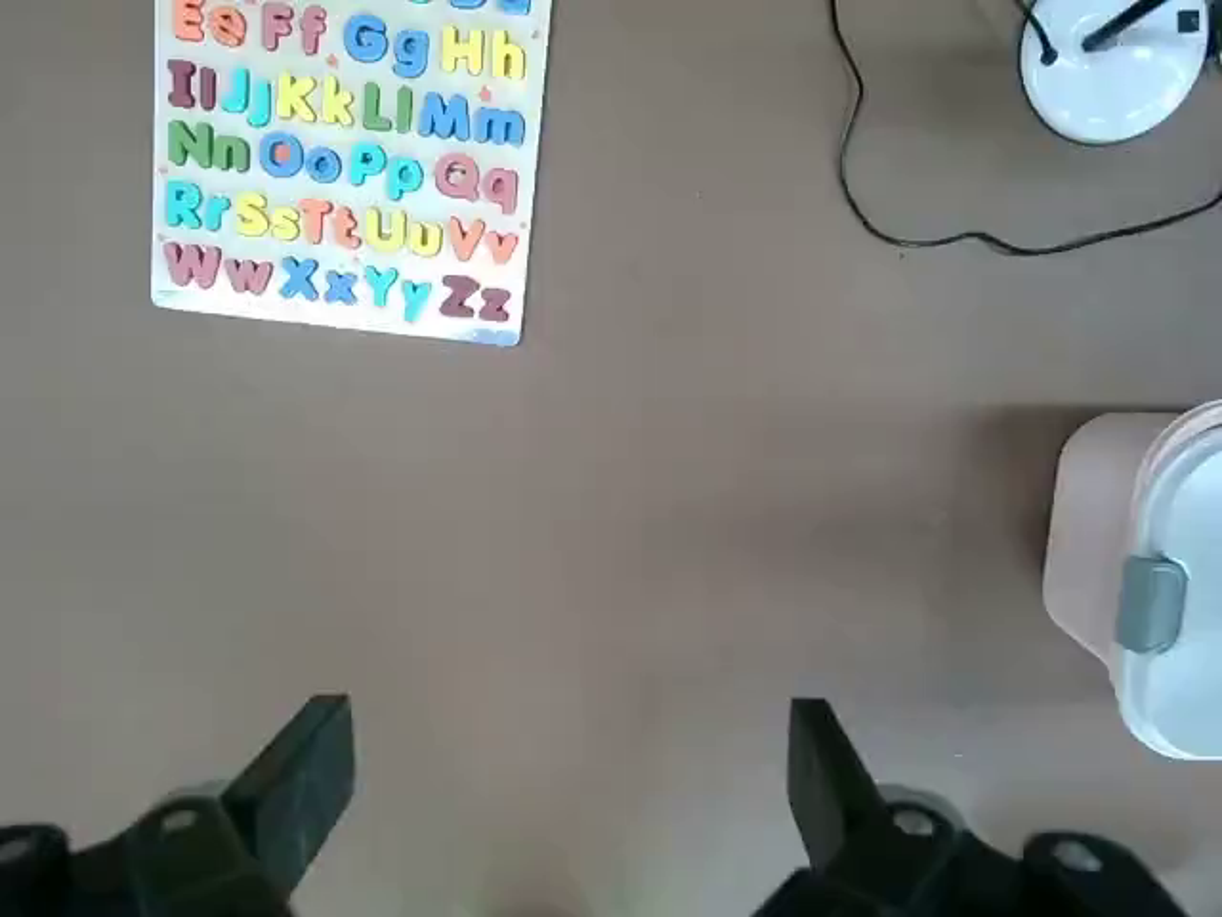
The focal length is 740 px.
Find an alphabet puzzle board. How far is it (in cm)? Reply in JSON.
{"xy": [350, 144], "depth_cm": 57.6}
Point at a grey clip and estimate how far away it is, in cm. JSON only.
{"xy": [1156, 581], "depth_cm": 48.7}
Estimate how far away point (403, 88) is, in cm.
56.9
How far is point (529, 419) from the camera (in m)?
0.619
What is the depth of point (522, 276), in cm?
59.6
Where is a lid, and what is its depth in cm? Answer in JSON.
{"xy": [1169, 631], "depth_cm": 49.7}
